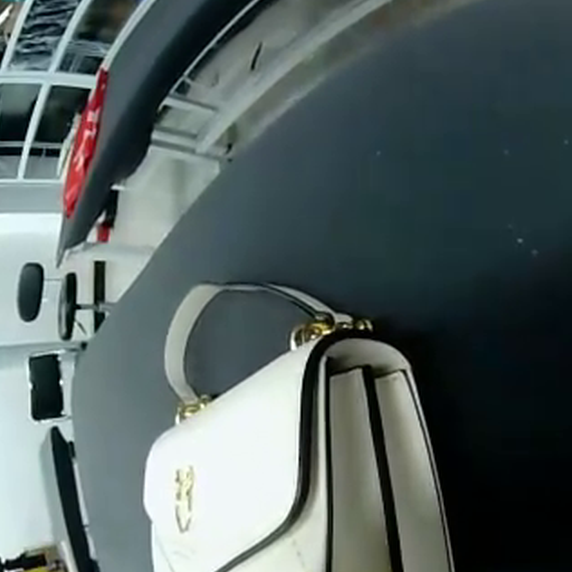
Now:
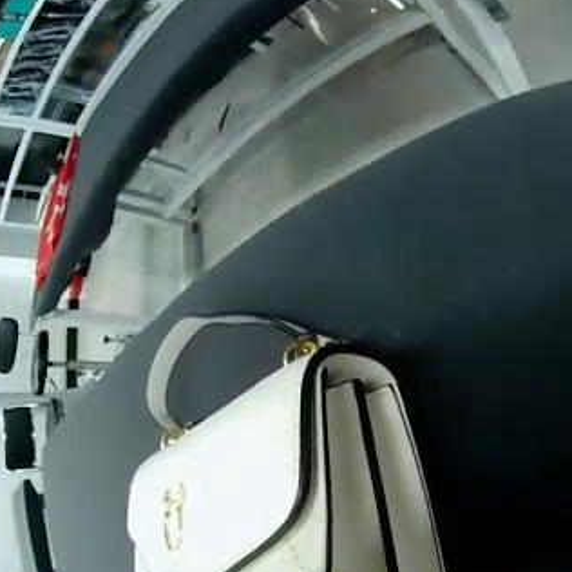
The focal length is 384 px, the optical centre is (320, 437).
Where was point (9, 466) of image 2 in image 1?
[36, 416]
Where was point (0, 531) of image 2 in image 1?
[28, 488]
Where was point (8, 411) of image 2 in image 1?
[34, 360]
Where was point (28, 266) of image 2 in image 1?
[51, 220]
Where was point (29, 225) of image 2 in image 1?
[51, 180]
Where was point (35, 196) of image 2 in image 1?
[55, 152]
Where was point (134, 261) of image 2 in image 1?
[167, 197]
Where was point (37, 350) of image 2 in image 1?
[64, 293]
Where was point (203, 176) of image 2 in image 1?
[235, 114]
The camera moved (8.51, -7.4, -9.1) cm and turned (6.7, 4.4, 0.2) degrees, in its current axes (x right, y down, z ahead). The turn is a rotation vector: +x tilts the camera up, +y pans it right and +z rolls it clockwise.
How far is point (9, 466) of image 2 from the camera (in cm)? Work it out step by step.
Match in image 1: (36, 416)
Lens distortion: too large to triangulate
Depth by eye ≈ 142.3 cm
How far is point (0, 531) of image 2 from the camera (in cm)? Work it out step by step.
Match in image 1: (28, 488)
Lens distortion: too large to triangulate
Depth by eye ≈ 212.7 cm
